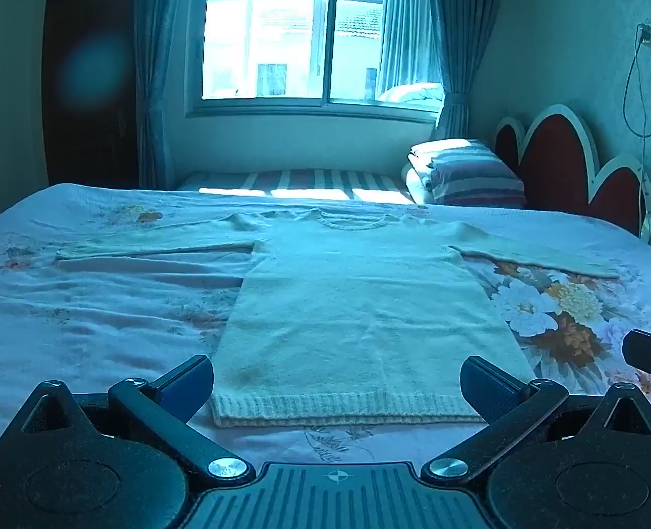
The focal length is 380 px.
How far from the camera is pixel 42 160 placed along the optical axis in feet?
6.918

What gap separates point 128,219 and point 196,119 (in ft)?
5.368

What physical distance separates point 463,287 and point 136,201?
29.50 inches

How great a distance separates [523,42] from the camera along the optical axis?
1733 millimetres

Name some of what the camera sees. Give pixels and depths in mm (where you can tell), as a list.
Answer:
- sweater (363, 303): 492 mm
- window (313, 20)
- bed (61, 322): 411 mm
- headboard (570, 166): 1406 mm

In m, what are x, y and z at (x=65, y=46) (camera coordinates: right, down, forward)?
(-1.766, -1.474, 1.778)

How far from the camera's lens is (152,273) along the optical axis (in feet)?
1.767

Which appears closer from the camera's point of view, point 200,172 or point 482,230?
point 482,230

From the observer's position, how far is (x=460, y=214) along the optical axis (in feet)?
2.817

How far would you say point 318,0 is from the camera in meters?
1.902

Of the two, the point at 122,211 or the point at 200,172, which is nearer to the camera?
the point at 122,211

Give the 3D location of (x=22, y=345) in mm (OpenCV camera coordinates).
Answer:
(-391, 101, 362)

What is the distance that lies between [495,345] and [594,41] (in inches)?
65.07

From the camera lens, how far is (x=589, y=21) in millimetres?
1139

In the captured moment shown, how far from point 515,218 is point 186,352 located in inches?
31.42

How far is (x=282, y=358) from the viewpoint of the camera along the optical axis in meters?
0.386

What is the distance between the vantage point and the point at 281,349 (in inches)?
15.70
